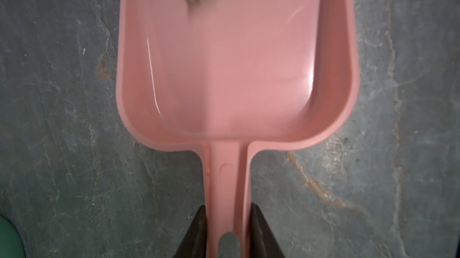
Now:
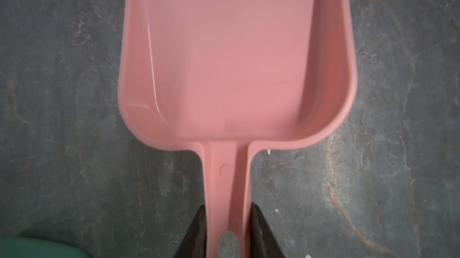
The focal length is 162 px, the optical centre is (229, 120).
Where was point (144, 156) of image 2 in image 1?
[43, 105]
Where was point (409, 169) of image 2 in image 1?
[396, 85]
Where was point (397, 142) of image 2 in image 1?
[381, 43]
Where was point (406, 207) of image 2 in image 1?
[386, 144]
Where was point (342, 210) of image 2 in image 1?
[291, 155]
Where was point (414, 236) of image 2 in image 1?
[393, 184]
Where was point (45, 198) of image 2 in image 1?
out of view
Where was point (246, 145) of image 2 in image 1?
moved
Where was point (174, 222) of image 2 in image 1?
[88, 182]
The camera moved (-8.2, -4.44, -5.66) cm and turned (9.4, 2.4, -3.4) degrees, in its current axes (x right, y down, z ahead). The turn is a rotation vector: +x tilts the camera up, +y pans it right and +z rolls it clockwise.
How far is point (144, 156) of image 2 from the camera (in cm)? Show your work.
In image 1: (43, 105)
Lens distortion: small
With the camera's turn undone = (43, 105) rotated by (-9.4, -2.4, 3.4) degrees = (28, 120)
Disparity in x = 28 - 144 = -116 px
Pixels from centre = 28 - 229 = -201 px
Depth = (focal length * move right - pixels from centre * move ahead) / disparity = (162 * (-8.2) - (-201) * (-5.66)) / (-116) = (-1328.4 - 1137.66) / (-116) = -2466.06 / (-116) = 21.3 cm
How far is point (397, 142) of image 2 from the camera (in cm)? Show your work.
In image 1: (381, 43)
Lens distortion: small, but non-square pixels can throw off triangulation
Estimated depth: about 16.9 cm
